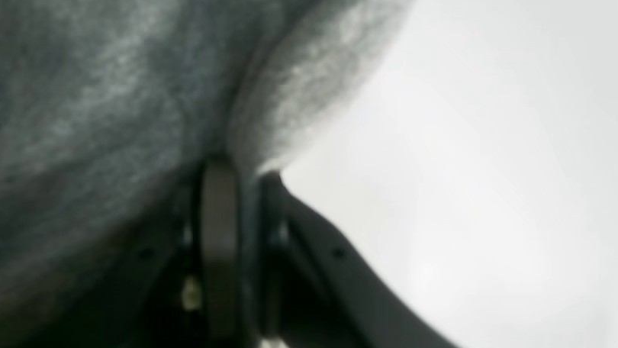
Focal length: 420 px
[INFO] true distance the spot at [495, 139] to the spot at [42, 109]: 14.0 cm
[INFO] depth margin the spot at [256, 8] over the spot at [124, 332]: 5.3 cm
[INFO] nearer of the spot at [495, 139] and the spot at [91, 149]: the spot at [91, 149]
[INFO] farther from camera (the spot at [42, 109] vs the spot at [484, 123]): the spot at [484, 123]
